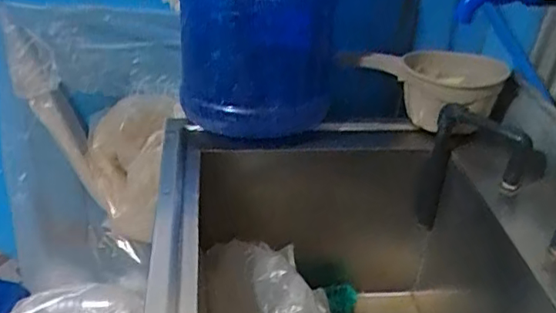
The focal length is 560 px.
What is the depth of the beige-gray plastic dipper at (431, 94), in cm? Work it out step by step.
Endpoints: (339, 64), (506, 64)
Real size ≈ 31.1 cm
Size in the image = 506 − 339 = 167 px
Depth = focal length × real size / size in the image = 560 × 31.1 / 167 = 104.3 cm
